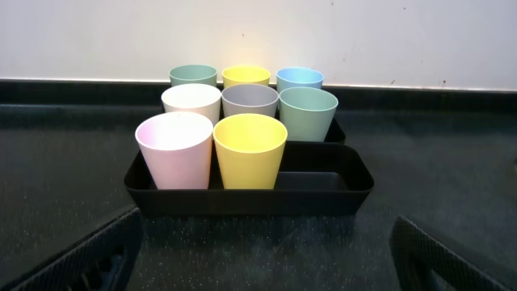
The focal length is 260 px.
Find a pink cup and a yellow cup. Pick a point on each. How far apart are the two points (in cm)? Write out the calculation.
Pink cup: pixel (173, 136), depth: about 28.6 cm
Yellow cup: pixel (250, 134), depth: about 29.7 cm
Gap across the image: about 8.5 cm
Depth gap = 29.7 - 28.6 = 1.1 cm
Straight-line distance = sqrt(gap across the image^2 + depth gap^2) = sqrt(8.5^2 + 1.1^2) = 8.6 cm
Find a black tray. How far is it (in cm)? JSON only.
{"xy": [327, 196], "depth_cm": 26.4}
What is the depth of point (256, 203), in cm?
26.6
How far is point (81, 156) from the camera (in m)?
0.36
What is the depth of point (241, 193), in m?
0.26
